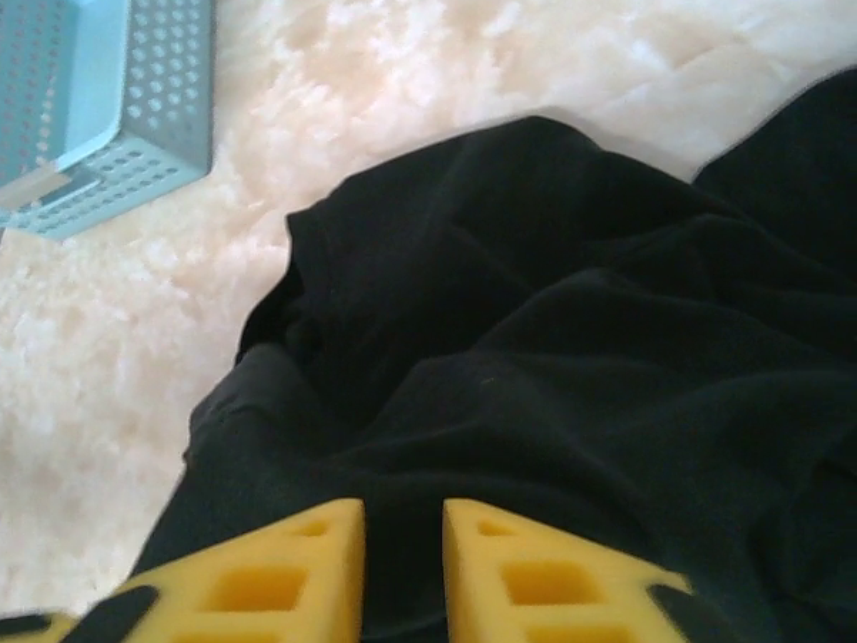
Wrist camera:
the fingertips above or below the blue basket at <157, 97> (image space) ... below
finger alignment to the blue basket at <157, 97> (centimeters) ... left: 16.6 / up: 4.1
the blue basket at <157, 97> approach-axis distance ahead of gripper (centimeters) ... 34.1
